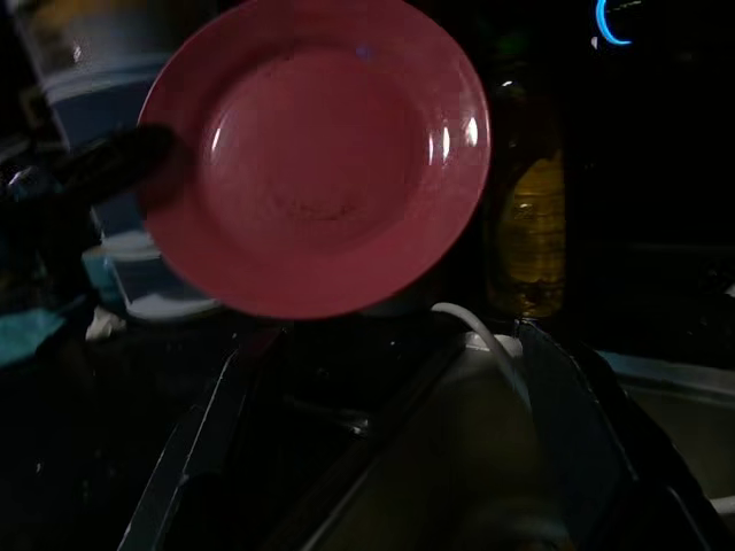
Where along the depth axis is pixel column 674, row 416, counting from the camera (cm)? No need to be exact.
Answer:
37 cm.
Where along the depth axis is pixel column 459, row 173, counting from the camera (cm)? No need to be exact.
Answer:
30 cm.
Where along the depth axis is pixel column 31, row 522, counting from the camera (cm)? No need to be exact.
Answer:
31 cm.
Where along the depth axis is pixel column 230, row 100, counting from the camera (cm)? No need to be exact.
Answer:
33 cm.
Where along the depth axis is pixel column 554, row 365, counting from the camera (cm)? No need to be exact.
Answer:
9 cm.
